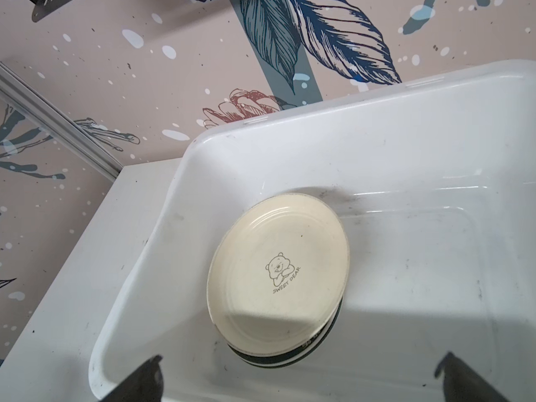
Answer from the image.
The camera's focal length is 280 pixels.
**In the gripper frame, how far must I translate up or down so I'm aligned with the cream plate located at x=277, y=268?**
The TCP, moving up or down in the tool frame to center on the cream plate located at x=277, y=268, needs to go 14.0 centimeters down.

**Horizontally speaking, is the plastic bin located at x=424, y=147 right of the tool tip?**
yes

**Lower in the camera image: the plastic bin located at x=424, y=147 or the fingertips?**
In the camera image, the fingertips appear lower than the plastic bin located at x=424, y=147.

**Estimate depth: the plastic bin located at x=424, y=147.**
Depth: 34.0 centimeters.

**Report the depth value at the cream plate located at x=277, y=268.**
The camera is 36.8 centimeters from the cream plate located at x=277, y=268.

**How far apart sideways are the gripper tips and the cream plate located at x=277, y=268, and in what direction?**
Estimate: 3.0 centimeters left.

